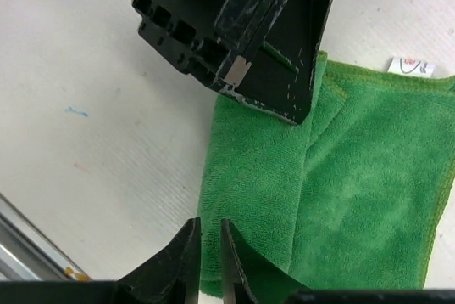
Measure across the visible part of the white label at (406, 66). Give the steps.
Real size ≈ 2.8 cm
Edges: (390, 65), (434, 69)
Apparent size = √((434 - 390)² + (69 - 65)²) = 44 px
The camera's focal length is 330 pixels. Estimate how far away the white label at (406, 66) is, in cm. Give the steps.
Depth = focal length × real size / apparent size = 330 × 2.8 / 44 = 21.0 cm
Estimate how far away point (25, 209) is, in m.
0.241
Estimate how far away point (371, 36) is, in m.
0.213
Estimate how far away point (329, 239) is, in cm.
21.6
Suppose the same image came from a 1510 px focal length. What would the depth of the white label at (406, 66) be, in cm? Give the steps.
Depth = focal length × real size / apparent size = 1510 × 2.8 / 44 = 96.1 cm
